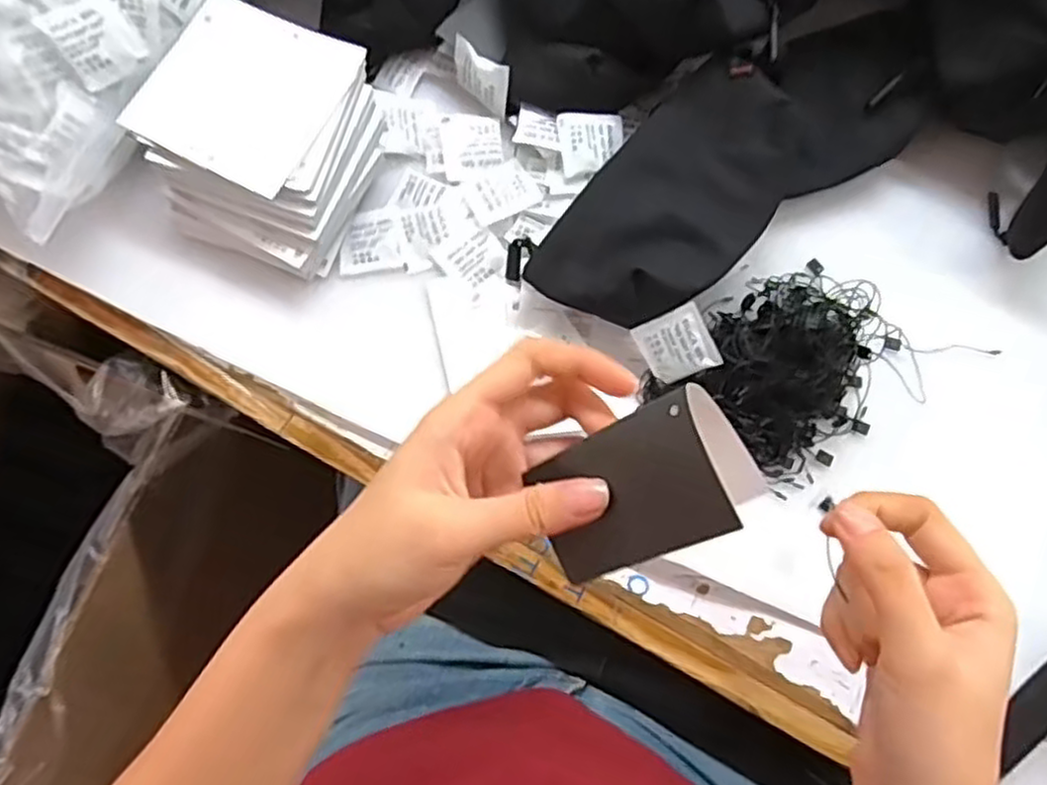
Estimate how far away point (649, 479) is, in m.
0.261
